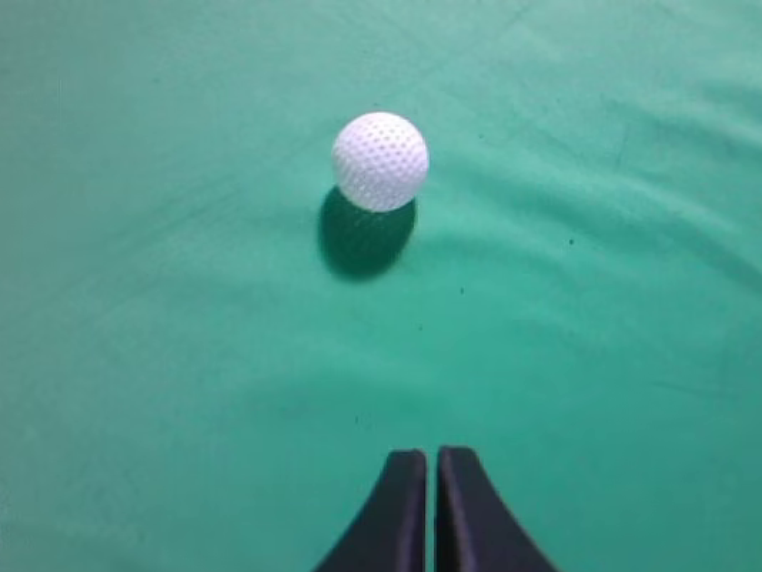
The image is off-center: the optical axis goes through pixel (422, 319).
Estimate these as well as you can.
Using the camera axes x right, y down, z forward, what are the x, y, z coordinates of the white dimpled ball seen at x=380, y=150 in inches?
Answer: (-0.6, -2.6, 10.7)
